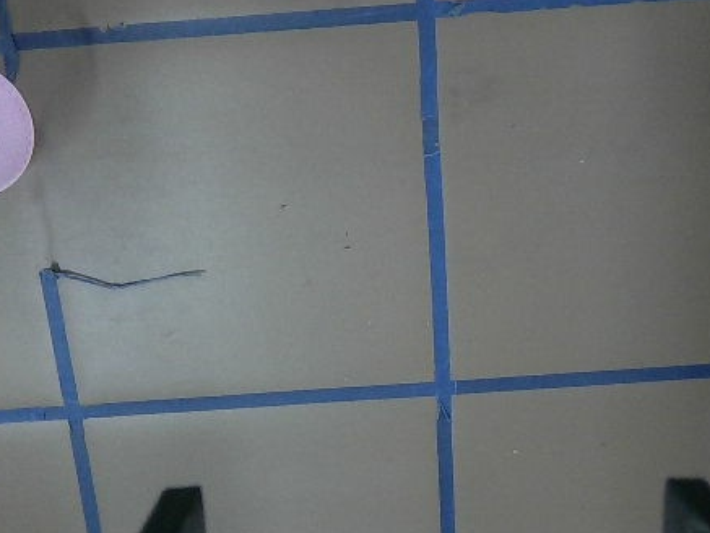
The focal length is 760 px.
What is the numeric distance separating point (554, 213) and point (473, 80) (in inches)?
3.82

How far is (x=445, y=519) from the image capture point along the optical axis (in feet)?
1.737

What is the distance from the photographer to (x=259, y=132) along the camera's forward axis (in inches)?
17.95

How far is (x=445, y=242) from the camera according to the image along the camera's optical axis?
0.473 m

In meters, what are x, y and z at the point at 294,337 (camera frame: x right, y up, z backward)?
(-0.039, -0.046, -0.494)

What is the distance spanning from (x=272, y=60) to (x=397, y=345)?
0.195m

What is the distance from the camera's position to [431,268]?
47.8cm

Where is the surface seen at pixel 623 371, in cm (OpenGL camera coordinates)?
(17.5, -6.8, -49.4)

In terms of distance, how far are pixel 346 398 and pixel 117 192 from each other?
0.197 metres

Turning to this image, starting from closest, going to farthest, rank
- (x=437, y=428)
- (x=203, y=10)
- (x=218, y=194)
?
(x=203, y=10)
(x=218, y=194)
(x=437, y=428)

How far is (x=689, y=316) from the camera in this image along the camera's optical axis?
1.582 feet

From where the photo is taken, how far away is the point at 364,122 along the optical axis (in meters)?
0.452

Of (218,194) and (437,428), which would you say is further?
(437,428)

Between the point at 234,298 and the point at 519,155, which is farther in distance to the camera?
the point at 234,298

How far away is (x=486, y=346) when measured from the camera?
49.2 centimetres

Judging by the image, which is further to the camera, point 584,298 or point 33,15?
point 584,298

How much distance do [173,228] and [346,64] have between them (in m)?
0.148

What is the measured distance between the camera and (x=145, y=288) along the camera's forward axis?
0.487 metres

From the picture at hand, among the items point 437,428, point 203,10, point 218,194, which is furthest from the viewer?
point 437,428

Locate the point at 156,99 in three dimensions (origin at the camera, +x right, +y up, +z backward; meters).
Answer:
(-0.119, 0.100, -0.452)

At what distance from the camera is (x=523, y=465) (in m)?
0.516

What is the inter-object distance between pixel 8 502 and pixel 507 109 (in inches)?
16.82

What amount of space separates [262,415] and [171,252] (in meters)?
0.124
